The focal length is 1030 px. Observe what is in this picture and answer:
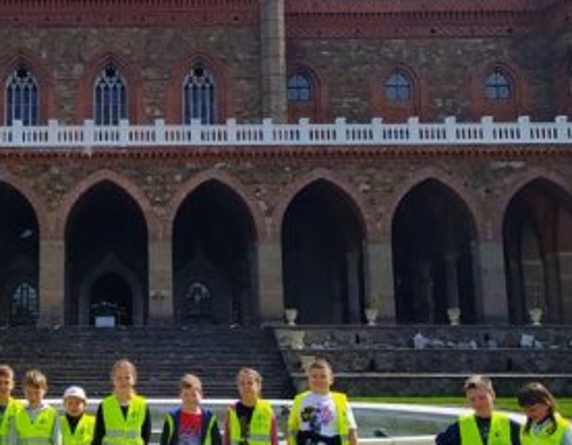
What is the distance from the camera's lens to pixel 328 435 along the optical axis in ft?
28.1

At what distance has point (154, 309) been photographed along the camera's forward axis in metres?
30.5

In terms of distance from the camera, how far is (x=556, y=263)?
35686mm

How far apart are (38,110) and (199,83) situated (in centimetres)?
615

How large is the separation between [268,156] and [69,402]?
23839mm

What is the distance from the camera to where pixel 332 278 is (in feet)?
122

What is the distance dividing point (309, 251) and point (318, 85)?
6547 mm

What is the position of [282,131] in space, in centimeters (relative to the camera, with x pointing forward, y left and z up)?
(3222, 11, 285)

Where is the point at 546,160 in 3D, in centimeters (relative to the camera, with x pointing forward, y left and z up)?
(3298, -798, 196)

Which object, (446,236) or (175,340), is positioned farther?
(446,236)

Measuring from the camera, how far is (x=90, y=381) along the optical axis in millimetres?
24134

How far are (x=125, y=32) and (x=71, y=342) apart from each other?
15.5m

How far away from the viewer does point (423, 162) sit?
3255 cm

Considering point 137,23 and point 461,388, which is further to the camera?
point 137,23

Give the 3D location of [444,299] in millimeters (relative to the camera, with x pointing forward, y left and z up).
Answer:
(37416, -5511, -2663)

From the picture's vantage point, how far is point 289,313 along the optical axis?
30.7 m

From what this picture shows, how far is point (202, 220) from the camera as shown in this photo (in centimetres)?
3638

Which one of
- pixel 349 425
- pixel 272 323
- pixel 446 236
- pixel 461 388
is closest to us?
pixel 349 425

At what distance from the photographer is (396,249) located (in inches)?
1526

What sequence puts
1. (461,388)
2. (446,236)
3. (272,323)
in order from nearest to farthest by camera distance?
1. (461,388)
2. (272,323)
3. (446,236)

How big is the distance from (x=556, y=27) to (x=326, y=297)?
13510 millimetres

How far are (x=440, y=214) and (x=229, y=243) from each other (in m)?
7.33
